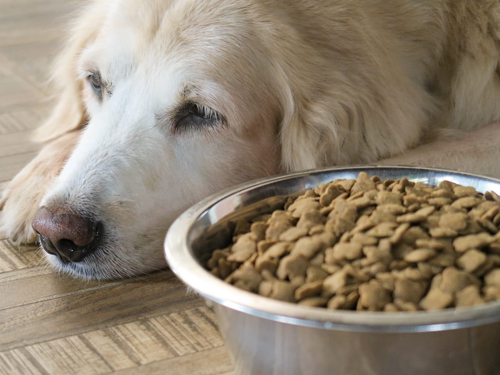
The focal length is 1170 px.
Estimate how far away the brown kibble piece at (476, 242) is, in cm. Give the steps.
Edge pixels: (453, 246), (495, 237)
Actual span ≈ 2.4 cm
Apparent span = √((495 − 453)² + (246 − 237)²) = 43 px
Depth = focal length × actual span ÷ apparent span = 1170 × 2.4 ÷ 43 = 65.3 cm
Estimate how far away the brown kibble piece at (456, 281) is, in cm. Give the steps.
Edge pixels: (441, 275), (478, 286)
Actual span ≈ 2.1 cm
Apparent span = √((478 − 441)² + (286 − 275)²) = 39 px
Depth = focal length × actual span ÷ apparent span = 1170 × 2.1 ÷ 39 = 63.0 cm
